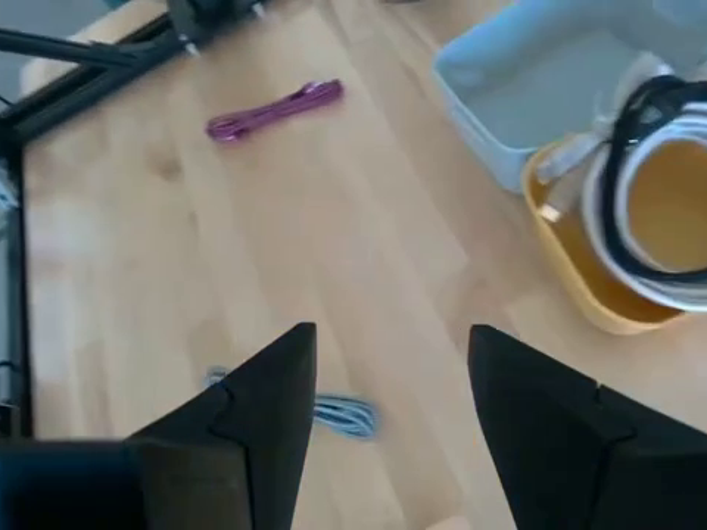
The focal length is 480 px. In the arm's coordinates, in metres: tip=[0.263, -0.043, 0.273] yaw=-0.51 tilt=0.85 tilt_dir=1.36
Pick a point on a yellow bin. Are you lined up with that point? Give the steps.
Yellow bin: at (694, 196)
Spot straight below the gripper: (488, 445)
Offset right in the picture: about 0.177 m
Offset up in the picture: about 0.177 m
Picture right, in the arm's axes = (cos(yaw), sin(yaw)) = (cos(-0.51), sin(-0.51)) = (0.873, -0.488)
Picture up, in the arm's axes = (-sin(yaw), cos(yaw)) = (0.488, 0.873)
Move = offset right * picture right + offset up * picture up = 0.177 * (0.873, -0.488) + 0.177 * (0.488, 0.873) = (0.241, 0.068) m
New position = tip + move = (0.263, -0.043) + (0.241, 0.068) = (0.504, 0.025) m
Distance to move = sqrt(0.241^2 + 0.068^2) = 0.250 m
Lined up (within 0.02 m)? 0.250 >= 0.02, so no
